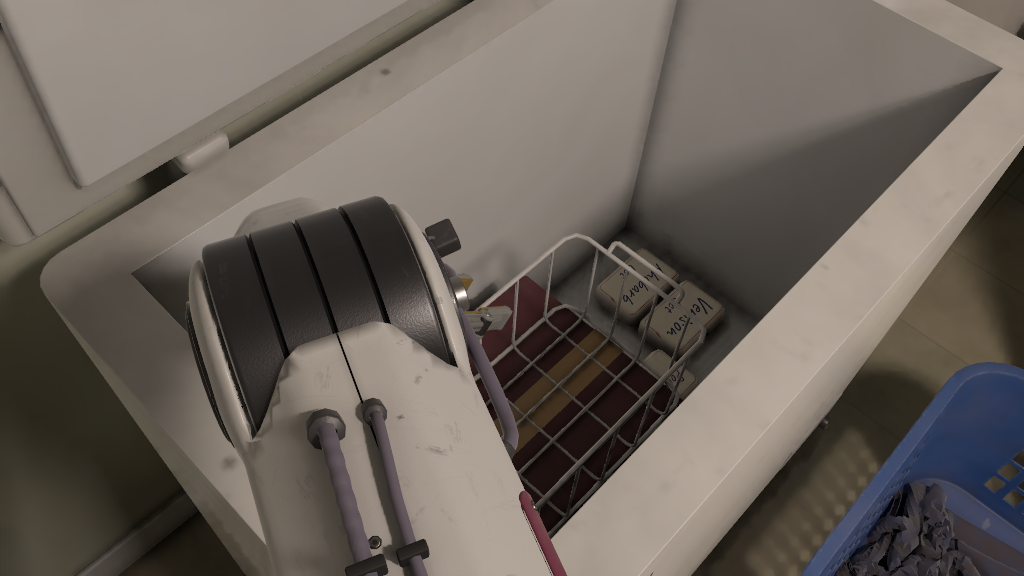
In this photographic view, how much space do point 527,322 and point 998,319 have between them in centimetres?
107.0

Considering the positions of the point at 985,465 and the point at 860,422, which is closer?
the point at 985,465

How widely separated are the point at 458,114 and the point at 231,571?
0.843 meters

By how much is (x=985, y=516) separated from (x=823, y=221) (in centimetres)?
63.5

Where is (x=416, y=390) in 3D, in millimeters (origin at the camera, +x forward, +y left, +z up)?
(296, 33, -35)

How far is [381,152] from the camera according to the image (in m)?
0.873

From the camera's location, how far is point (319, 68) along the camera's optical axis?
806 mm

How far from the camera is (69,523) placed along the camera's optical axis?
118.3cm

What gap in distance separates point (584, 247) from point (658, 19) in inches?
16.93

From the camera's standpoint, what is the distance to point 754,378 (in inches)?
26.70

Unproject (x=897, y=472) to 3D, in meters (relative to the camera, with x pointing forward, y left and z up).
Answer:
(1.211, -0.539, -0.258)

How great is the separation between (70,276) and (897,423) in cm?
136.0

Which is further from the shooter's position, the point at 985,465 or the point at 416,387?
the point at 985,465

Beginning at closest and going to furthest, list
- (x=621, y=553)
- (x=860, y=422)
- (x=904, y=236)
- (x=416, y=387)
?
(x=416, y=387) < (x=621, y=553) < (x=904, y=236) < (x=860, y=422)

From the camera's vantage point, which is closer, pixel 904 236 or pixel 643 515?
pixel 643 515

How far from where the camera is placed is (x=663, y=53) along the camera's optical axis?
1.232 metres

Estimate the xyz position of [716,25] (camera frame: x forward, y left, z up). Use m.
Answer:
(1.138, -0.269, 0.345)

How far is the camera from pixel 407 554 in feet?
0.837

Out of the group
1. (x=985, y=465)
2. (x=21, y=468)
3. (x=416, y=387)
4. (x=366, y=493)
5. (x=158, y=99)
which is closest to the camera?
(x=366, y=493)

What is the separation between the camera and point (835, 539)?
3.728ft

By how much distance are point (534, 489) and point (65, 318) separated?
53.5 cm

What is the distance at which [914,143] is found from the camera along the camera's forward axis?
103.2 cm

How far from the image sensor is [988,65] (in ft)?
2.994
